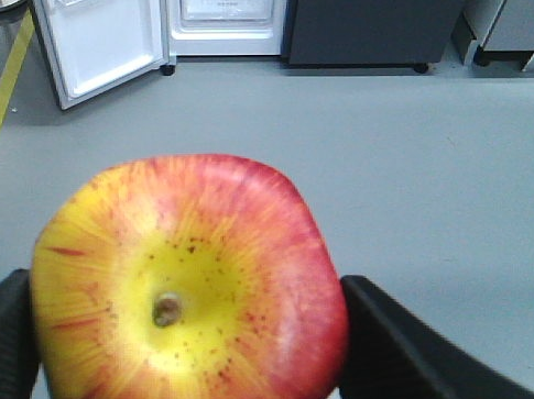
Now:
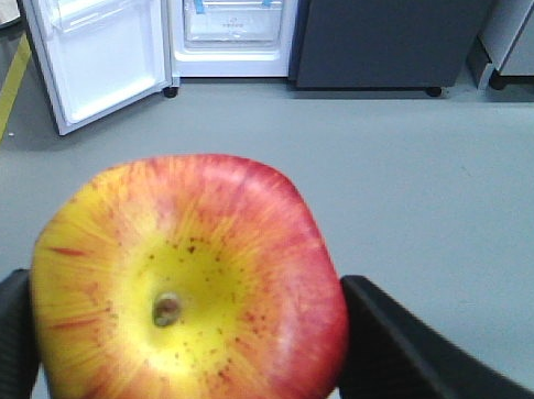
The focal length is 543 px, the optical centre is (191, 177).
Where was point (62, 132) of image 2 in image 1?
[64, 106]
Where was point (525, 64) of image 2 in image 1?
[507, 40]
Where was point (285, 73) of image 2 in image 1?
[278, 51]
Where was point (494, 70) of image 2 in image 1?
[479, 47]
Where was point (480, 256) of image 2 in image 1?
[464, 218]
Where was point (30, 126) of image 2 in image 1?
[32, 103]
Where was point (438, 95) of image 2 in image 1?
[425, 71]
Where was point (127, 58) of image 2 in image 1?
[126, 35]
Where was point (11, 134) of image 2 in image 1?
[14, 110]
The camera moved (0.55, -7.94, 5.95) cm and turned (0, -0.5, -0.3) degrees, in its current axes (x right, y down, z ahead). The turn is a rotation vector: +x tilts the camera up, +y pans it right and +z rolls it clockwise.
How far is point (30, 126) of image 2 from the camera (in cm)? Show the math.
Match in image 1: (32, 103)
Lens distortion: small
With the camera's turn undone = (32, 103) rotated by (0, 0.5, 0.3) degrees = (38, 102)
Parallax in y = 102 - 126 = -24 px
Pixels from centre = 102 - 177 = -75 px
Depth = (focal length · move down - pixels from centre · move ahead) / parallax = (543 · (-7.94) - (-75) · 5.95) / (-24) = (-4311.42 - (-446.25)) / (-24) = -3865.17 / (-24) = 161.0 cm
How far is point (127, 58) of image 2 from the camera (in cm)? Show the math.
Match in image 1: (126, 35)
Lens distortion: small
With the camera's turn undone = (126, 35) rotated by (0, 0.5, 0.3) degrees = (132, 35)
Parallax in y = 35 - 58 = -23 px
Pixels from centre = 35 - 177 = -142 px
Depth = (focal length · move down - pixels from centre · move ahead) / parallax = (543 · (-7.94) - (-142) · 5.95) / (-23) = (-4311.42 - (-844.9)) / (-23) = -3466.52 / (-23) = 150.7 cm
